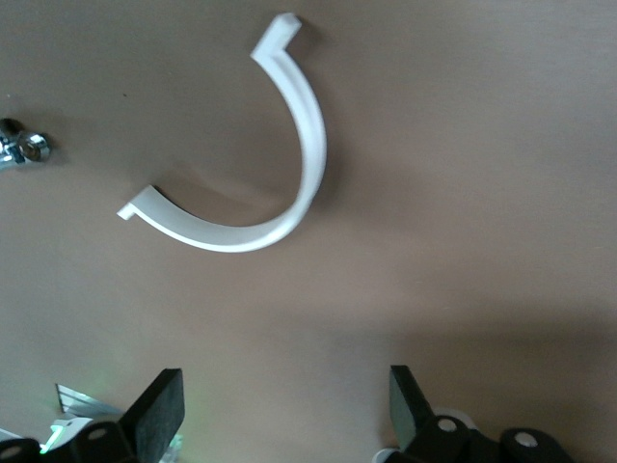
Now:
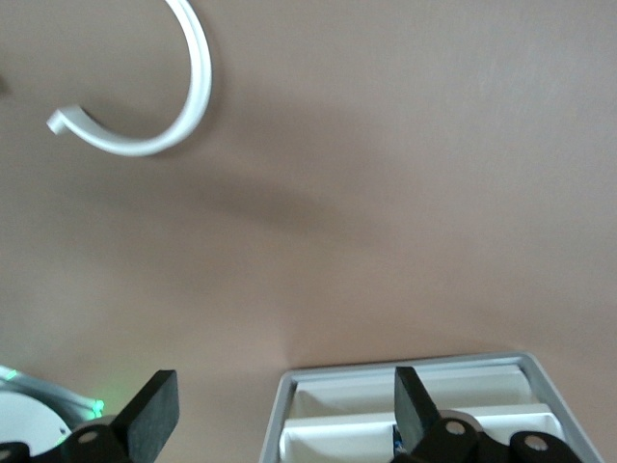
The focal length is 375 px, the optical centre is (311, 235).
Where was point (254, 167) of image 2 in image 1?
[369, 269]
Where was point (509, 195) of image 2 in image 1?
out of view
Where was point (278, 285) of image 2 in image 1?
[380, 380]
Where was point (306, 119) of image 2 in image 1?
[452, 226]
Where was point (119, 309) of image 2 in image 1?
[196, 371]
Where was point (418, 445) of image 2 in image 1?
on the gripper
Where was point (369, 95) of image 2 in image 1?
[555, 209]
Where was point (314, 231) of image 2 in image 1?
[437, 340]
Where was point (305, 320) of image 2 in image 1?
hidden
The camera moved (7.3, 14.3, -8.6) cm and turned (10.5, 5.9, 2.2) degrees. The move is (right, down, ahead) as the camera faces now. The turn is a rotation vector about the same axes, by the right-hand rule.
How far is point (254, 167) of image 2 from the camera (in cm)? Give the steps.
Same point in image 1: (369, 269)
Lens distortion: small
With the camera's turn undone = (369, 269) rotated by (-10.5, -5.9, -2.2) degrees = (334, 338)
Disparity in y = 338 − 167 = 171 px
Pixels from centre = 338 − 235 = 103 px
Depth = (focal length × move down − pixels from centre × move ahead) / disparity = (375 × 14.3 − 103 × (-8.6)) / 171 = (5362.5 − (-885.8)) / 171 = 6248.3 / 171 = 36.5 cm
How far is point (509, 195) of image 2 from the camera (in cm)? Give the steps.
Same point in image 1: out of view, so can't triangulate
Depth by eye ≈ 34.1 cm
